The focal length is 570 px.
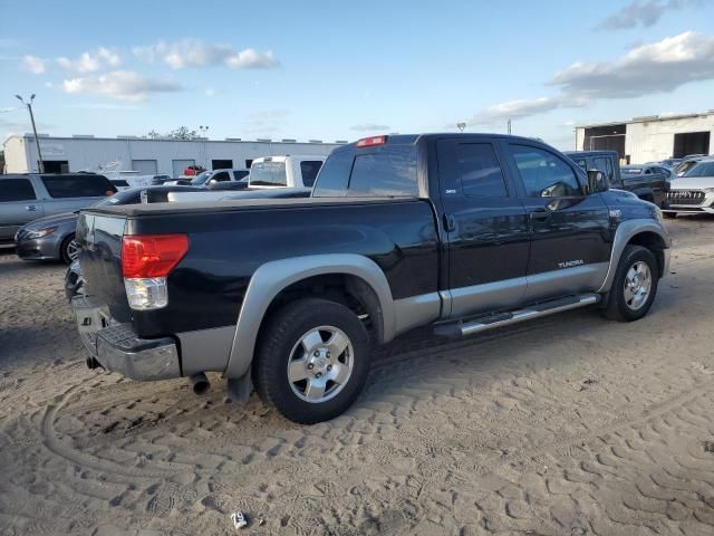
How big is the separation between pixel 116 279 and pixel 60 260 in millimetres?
8580

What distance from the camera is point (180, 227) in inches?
126

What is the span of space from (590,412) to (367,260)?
1869mm

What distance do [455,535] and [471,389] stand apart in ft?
5.77

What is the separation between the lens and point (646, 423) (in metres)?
3.72

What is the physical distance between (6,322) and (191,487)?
4817 millimetres

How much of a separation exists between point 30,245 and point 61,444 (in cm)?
796

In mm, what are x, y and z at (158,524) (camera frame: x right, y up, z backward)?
(-985, -1273, -2811)

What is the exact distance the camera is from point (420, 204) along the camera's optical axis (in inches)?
168

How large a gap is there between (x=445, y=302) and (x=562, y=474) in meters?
1.55

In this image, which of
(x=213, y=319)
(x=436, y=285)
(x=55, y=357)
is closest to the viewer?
(x=213, y=319)

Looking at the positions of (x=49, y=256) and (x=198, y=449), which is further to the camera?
(x=49, y=256)

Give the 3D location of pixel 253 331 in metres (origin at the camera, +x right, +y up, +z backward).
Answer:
(-0.63, -0.39, -3.47)

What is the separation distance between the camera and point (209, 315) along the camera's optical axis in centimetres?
331

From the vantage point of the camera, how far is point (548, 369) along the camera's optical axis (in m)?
4.74

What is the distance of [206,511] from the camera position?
2904mm

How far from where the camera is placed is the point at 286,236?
11.7ft

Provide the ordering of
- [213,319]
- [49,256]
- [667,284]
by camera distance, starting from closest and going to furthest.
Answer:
[213,319], [667,284], [49,256]

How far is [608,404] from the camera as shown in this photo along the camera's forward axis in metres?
4.03

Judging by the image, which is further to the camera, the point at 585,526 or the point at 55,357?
the point at 55,357

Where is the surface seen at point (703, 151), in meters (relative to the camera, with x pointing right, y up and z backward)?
(30.63, 10.31, -49.97)

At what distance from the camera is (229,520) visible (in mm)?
2832

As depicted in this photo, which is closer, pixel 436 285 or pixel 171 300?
pixel 171 300
